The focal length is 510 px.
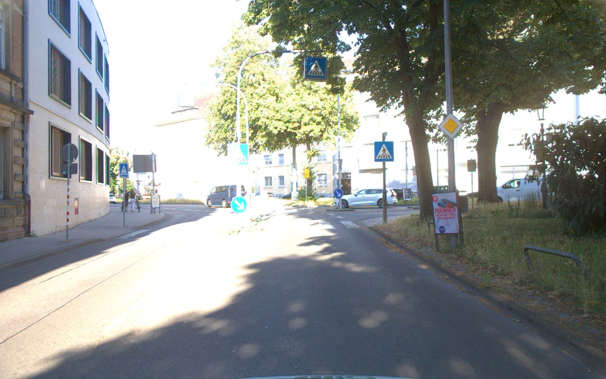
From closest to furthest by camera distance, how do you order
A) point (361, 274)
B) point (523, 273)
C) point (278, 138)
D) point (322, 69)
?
point (523, 273), point (361, 274), point (322, 69), point (278, 138)

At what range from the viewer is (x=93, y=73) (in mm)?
27135

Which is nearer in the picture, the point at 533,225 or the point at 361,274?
the point at 361,274

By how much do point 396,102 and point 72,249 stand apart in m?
11.7

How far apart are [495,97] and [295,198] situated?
31.6m

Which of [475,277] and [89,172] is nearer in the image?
[475,277]

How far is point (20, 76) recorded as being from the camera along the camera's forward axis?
16935 millimetres

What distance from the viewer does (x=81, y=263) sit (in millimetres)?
11531

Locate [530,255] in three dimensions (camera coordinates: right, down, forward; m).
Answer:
(3.72, 1.10, 8.53)

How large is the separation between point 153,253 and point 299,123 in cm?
3136

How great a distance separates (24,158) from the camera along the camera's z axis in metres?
17.0

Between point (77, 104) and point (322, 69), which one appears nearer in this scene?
point (322, 69)

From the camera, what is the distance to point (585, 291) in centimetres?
617

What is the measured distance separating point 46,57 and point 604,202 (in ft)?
64.2

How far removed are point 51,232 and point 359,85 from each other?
13.1m

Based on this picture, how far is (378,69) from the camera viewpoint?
16.7m

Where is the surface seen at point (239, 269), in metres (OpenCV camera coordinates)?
(-1.29, 1.50, 9.64)

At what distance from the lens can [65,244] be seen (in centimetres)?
1528

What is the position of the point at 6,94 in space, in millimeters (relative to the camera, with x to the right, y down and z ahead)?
(-9387, -2716, 15841)

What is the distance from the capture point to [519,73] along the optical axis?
15929 millimetres

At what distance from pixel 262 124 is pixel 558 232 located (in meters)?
37.2

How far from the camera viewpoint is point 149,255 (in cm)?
1226

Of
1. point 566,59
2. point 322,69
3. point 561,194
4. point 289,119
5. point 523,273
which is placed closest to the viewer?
point 523,273
